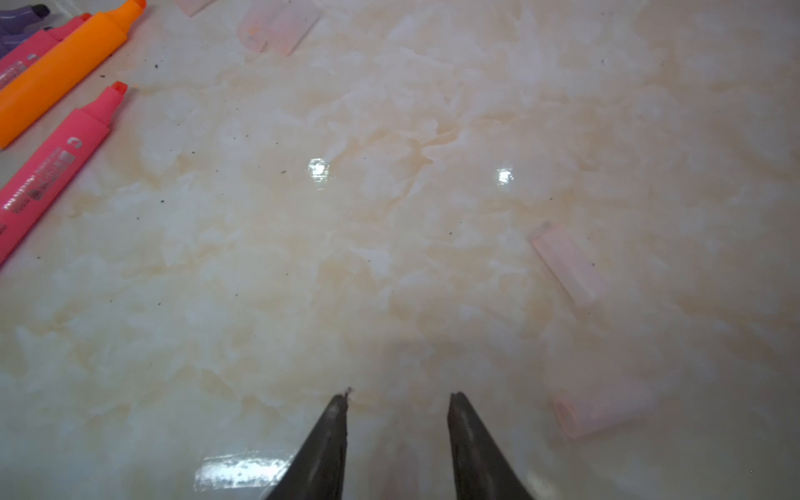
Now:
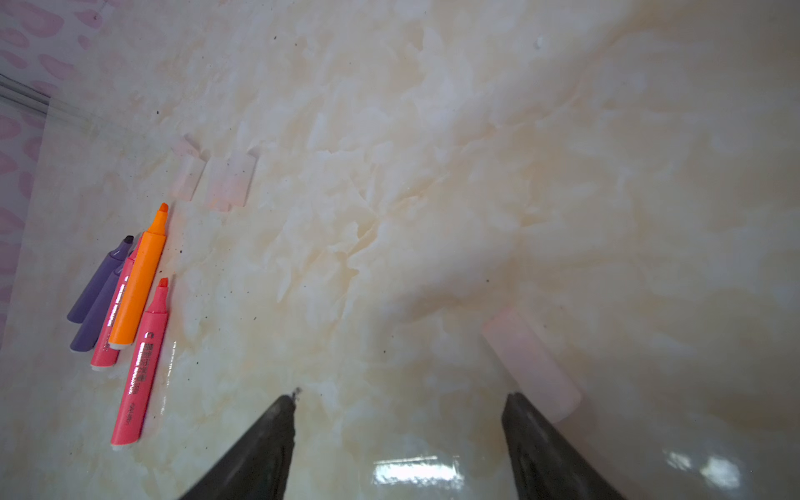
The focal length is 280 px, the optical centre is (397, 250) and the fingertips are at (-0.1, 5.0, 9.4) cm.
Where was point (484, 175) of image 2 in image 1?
[557, 127]
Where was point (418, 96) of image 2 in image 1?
[511, 50]
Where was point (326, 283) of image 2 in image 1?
[393, 162]
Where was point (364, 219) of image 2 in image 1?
[445, 121]
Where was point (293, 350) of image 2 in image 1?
[337, 214]
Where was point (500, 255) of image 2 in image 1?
[562, 183]
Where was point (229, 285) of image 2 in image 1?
[244, 128]
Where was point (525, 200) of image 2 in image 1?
[584, 153]
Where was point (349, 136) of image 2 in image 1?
[440, 50]
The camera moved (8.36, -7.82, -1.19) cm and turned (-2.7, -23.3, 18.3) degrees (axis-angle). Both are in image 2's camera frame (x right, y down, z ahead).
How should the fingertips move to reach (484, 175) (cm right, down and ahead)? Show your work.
Match in image 1: (557, 127)
Lens distortion: small
Corrected for the turn = (557, 127) rotated by (2.7, 23.3, -18.3) degrees = (693, -28)
Disparity in x = 693 - 484 = 209 px
Pixels from centre = 693 - 397 = 296 px
Depth = (focal length × move right - pixels from centre × move ahead) / disparity = (280 × 8.36 - 296 × (-1.19)) / 209 = (2340.8 - (-352.24)) / 209 = 2693.04 / 209 = 12.9 cm
Right of the camera ≈ 4.0 cm
Down from the camera ≈ -3.3 cm
From the fingertips = (right, down, depth) - fingertips = (4.0, -3.3, 12.9) - (-0.1, 5.0, 9.4) = (4.1, -8.3, 3.5) cm
Between the fingers? no
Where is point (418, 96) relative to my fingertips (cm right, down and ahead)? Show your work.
Match in image 1: (511, 50)
Lens distortion: small
Corrected for the turn = (511, 50) rotated by (2.7, 23.3, -18.3) degrees = (583, -80)
Disparity in y = -80 - 96 = -176 px
Pixels from centre = -80 - 250 = -330 px
Depth = (focal length × move down - pixels from centre × move ahead) / disparity = (280 × (-7.82) - (-330) × (-1.19)) / (-176) = (-2189.6 - 392.7) / (-176) = -2582.3 / (-176) = 14.7 cm
Right of the camera ≈ 1.1 cm
Down from the camera ≈ -7.6 cm
From the fingertips = (right, down, depth) - fingertips = (1.1, -7.6, 14.7) - (-0.1, 5.0, 9.4) = (1.2, -12.6, 5.3) cm
Between the fingers? no
